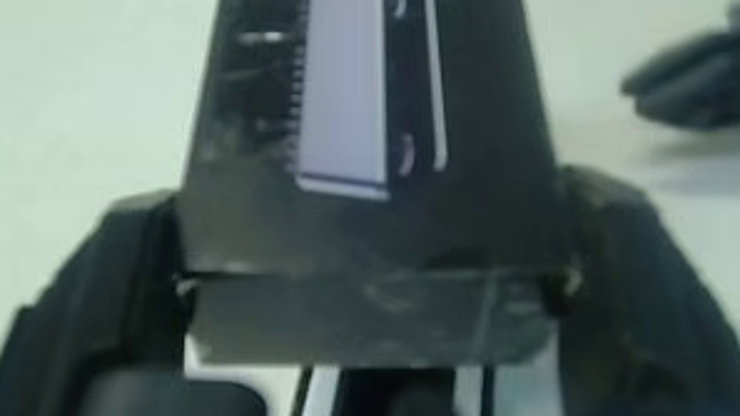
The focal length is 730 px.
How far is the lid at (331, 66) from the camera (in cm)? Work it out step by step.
Physical span ≈ 5.1 cm
Edge pixels: (208, 66), (534, 66)
Apparent span = 534 − 208 = 326 px
Distance = focal length × physical span / apparent span = 730 × 5.1 / 326 = 11.4 cm
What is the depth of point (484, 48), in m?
0.117
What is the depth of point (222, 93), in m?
0.113
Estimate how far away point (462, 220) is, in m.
0.099
